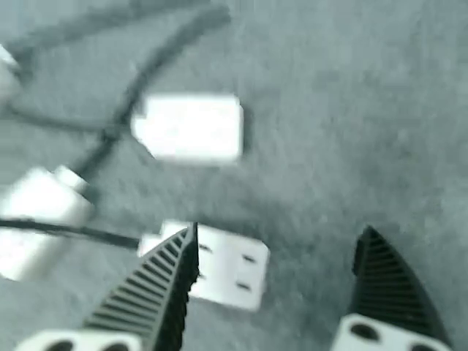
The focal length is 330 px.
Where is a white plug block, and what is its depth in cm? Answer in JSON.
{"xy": [186, 128], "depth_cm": 16.7}
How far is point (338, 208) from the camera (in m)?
0.174
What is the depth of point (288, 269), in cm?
16.7
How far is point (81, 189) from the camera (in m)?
0.181
